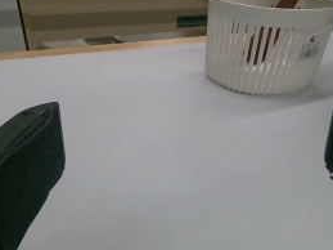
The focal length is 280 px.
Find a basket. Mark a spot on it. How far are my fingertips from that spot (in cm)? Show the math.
Where the fingertips would meet: at (187, 114), depth ≈ 11.4 cm
Basket: at (269, 50), depth ≈ 29.7 cm
Ahead = object depth - fingertip depth = 29.7 - 11.4 = 18.3 cm
Right of the fingertips ≈ 10.3 cm
Down from the fingertips ≈ -5.5 cm
Distance = sqrt(ahead^2 + right^2 + down^2) = sqrt(18.3^2 + 10.3^2 + (-5.5)^2) = 21.7 cm
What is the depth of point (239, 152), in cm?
23.6
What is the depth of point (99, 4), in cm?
140.2
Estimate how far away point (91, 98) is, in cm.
30.8
